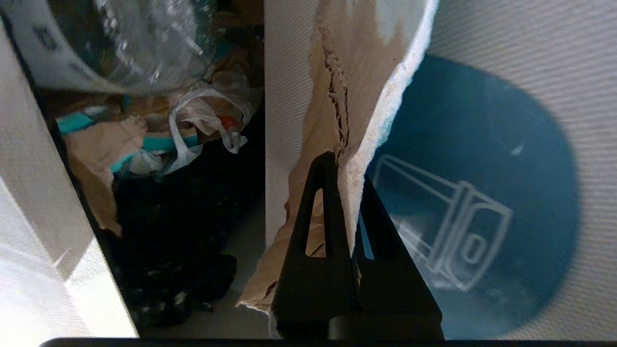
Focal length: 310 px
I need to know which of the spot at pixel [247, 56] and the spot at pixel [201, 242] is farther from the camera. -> I'd go with the spot at pixel [247, 56].
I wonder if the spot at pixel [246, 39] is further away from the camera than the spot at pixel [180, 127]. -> yep
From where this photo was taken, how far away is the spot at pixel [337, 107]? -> Looks like 114 mm.
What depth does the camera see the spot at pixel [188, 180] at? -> Close to 346 mm.
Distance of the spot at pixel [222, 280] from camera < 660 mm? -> yep
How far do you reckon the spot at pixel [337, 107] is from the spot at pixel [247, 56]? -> My estimate is 334 mm.
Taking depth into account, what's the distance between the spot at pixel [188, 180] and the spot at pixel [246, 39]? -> ~199 mm
